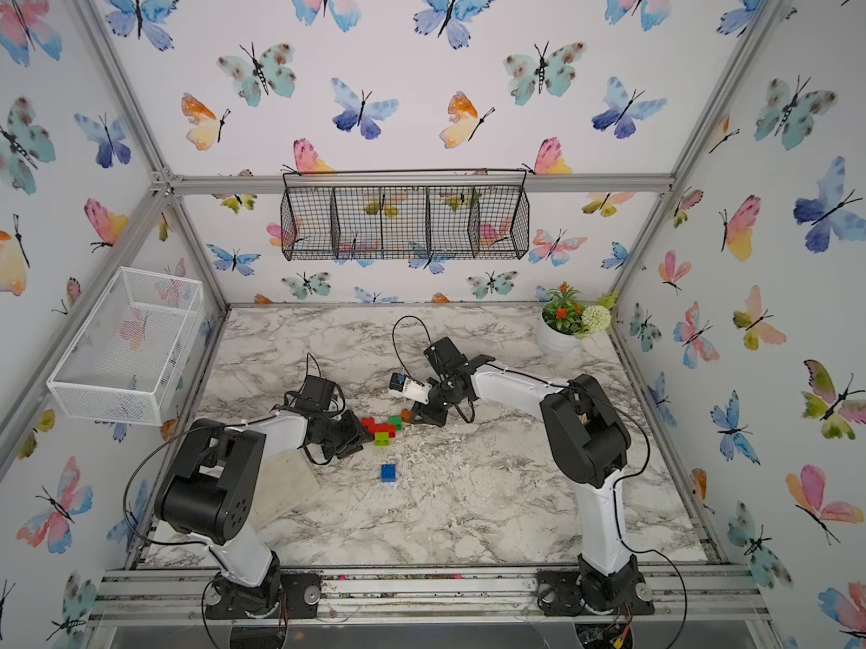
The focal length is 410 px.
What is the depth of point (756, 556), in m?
0.766
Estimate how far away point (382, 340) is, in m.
1.158
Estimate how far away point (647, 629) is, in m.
0.720
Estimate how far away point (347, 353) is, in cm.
111.6
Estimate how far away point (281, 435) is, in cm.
61.8
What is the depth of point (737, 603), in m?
0.748
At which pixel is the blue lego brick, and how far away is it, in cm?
(389, 471), 89.0 cm
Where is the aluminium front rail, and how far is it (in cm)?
(118, 597), 76.4 cm
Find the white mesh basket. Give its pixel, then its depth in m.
(134, 346), 0.885 m
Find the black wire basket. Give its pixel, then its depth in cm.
(352, 213), 99.2 cm
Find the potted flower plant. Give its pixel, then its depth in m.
(563, 323), 1.007 m
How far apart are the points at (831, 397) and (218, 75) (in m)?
1.193
